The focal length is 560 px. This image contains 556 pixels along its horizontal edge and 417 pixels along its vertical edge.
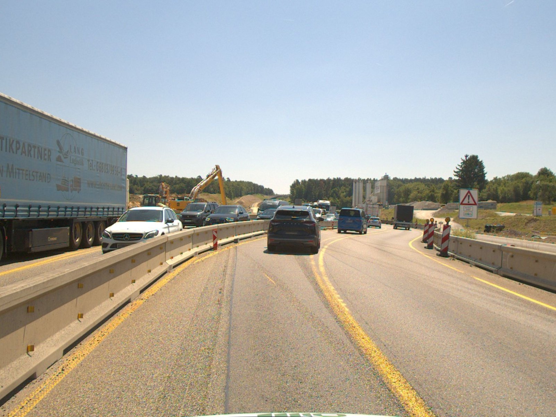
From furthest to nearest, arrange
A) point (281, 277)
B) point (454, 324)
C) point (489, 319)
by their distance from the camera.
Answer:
point (281, 277) > point (489, 319) > point (454, 324)

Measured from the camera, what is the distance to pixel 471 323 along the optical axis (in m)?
7.90

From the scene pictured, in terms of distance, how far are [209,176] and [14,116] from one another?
209ft

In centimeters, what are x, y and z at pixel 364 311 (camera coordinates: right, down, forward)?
(131, 149, 854)

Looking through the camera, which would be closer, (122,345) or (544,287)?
(122,345)

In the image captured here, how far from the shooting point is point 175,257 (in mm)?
13782

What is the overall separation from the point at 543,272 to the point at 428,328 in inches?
281

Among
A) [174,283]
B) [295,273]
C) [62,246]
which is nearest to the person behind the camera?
[174,283]

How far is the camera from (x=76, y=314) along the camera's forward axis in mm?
6258

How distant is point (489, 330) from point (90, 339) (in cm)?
502

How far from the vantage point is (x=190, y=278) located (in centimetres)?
1183

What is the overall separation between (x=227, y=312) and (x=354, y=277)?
549cm

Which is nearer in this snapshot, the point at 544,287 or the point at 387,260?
the point at 544,287

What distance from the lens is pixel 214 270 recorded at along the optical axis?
13.5 m

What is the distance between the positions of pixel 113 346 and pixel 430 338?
12.2 ft

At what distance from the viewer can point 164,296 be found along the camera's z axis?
31.1 feet

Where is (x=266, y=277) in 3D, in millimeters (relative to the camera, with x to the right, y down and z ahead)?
(-261, 1434, 12271)

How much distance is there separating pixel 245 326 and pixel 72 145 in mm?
13137

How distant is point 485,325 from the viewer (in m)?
7.75

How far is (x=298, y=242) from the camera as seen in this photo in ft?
61.1

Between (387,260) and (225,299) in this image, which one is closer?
(225,299)

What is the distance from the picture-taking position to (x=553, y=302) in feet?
34.3

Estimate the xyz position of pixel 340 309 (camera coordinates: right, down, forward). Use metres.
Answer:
(0.95, 1.48, 8.62)
